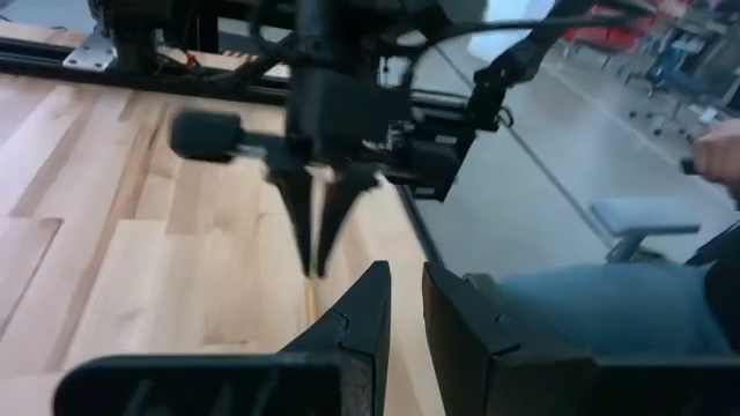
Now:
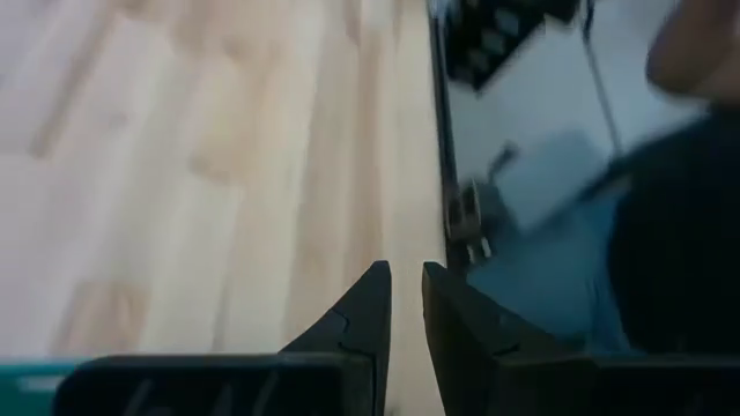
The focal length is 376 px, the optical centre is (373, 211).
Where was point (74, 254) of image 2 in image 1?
out of view
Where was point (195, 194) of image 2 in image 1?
hidden
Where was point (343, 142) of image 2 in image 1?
[342, 270]
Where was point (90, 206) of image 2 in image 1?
hidden
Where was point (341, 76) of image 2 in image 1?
hidden
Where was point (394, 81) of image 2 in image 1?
[370, 205]
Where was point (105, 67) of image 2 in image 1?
[115, 264]
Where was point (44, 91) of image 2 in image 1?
[62, 301]
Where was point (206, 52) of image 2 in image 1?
[202, 226]
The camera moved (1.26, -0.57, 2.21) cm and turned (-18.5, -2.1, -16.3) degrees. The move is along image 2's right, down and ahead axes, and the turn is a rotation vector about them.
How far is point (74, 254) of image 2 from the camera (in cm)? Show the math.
Same point in image 1: out of view, so can't triangulate
Depth by eye ≈ 23.9 cm
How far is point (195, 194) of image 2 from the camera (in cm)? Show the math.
Same point in image 1: hidden, so can't triangulate
Depth by eye ≈ 28.7 cm
